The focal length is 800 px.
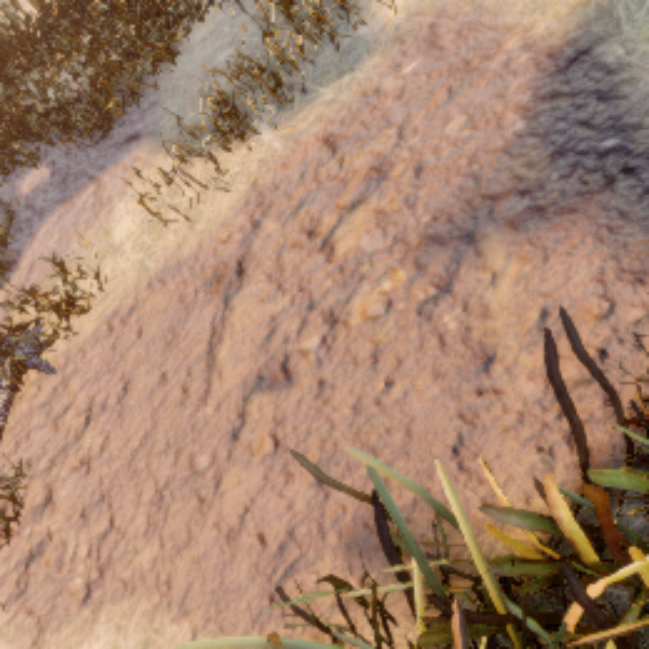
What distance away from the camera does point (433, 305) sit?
16.4 feet

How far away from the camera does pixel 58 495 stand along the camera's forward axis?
6.28 m

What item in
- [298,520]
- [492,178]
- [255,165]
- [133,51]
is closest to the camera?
[298,520]

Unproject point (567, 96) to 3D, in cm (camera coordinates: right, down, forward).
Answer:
(150, -136, 529)

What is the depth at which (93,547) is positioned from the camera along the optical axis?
5.66 metres

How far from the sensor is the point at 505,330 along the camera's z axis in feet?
14.9

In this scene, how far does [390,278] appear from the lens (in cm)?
536

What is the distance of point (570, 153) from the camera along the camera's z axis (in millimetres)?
5007

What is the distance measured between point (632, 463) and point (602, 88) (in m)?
2.51

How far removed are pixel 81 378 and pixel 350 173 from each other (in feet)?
9.74

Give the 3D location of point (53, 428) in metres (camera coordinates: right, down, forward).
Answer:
(-2.39, 0.94, 6.88)

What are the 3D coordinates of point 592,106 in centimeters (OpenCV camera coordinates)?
(160, -126, 511)

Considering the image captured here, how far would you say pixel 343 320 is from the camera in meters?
5.41

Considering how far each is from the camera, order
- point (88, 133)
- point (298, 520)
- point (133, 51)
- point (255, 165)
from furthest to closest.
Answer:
point (133, 51)
point (88, 133)
point (255, 165)
point (298, 520)

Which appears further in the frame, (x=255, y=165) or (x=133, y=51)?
(x=133, y=51)

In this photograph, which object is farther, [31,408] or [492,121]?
[31,408]

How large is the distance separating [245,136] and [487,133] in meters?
2.73

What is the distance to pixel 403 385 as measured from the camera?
4768mm

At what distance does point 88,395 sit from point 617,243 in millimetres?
4468

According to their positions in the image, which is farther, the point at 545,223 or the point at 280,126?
the point at 280,126

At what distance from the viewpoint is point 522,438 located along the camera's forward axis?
409 cm

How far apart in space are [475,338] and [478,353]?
109 millimetres

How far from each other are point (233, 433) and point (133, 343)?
183 cm
